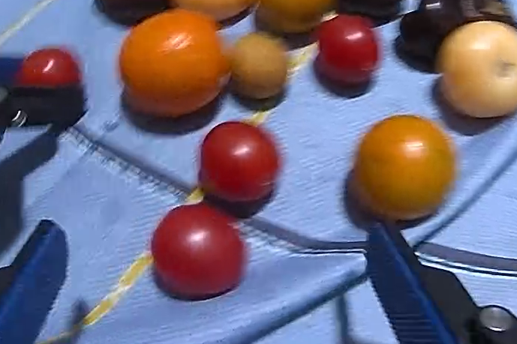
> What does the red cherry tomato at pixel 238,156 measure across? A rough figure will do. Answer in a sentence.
The real-world width of the red cherry tomato at pixel 238,156 is close to 0.03 m.
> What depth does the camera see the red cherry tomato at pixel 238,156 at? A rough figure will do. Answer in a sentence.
Looking through the camera, the red cherry tomato at pixel 238,156 is about 0.16 m away.
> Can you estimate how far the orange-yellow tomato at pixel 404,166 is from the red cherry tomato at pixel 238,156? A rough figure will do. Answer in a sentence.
The distance from the red cherry tomato at pixel 238,156 to the orange-yellow tomato at pixel 404,166 is 0.06 m.
